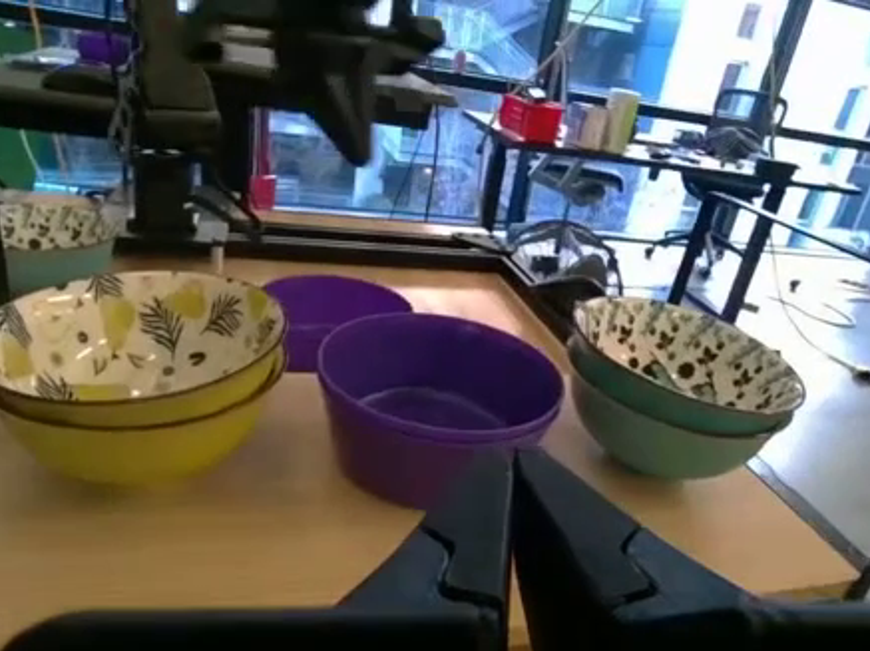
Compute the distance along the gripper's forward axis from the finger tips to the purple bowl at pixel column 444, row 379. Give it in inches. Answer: 9.5 in
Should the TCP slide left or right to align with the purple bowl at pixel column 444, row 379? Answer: left
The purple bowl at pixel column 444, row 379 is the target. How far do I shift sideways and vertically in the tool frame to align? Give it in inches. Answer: 0.6 in to the left / 3.2 in down
